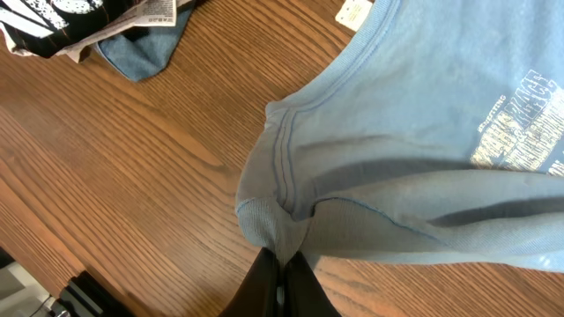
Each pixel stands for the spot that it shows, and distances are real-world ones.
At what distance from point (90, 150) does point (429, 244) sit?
13.56 inches

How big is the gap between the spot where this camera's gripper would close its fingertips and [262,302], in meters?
0.036

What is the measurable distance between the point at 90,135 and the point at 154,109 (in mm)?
84

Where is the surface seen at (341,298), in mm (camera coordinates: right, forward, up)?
(55, 268, -131)

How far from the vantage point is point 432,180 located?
0.229 m

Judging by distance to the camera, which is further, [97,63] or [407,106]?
[97,63]

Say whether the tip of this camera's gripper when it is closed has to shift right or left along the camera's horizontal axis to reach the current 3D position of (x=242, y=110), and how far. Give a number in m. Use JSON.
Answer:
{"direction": "left", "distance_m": 0.037}

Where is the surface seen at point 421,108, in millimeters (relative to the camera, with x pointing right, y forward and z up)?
(113, 233, 41)

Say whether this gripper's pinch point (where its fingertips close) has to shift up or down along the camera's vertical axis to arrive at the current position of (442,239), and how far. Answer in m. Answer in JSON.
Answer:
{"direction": "down", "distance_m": 0.030}

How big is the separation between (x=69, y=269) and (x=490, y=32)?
47.9 centimetres

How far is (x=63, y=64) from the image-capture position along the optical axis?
0.306 m

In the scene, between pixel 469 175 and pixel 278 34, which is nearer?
pixel 469 175

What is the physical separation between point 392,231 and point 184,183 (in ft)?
0.655

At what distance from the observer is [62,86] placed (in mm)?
309

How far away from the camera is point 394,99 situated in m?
0.235

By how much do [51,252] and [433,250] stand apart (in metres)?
0.404

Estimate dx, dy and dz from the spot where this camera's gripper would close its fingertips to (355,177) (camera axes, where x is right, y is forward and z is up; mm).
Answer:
(61, 142, 19)

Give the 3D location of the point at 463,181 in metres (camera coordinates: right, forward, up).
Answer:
(0.143, 0.226, -0.018)

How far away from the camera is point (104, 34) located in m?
0.236

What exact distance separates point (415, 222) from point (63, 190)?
36.6 cm

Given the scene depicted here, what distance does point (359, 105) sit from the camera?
240 mm

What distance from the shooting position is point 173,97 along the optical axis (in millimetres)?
284

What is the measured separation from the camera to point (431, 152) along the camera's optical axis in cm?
23.3

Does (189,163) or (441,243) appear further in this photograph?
(189,163)

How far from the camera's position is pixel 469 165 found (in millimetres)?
230
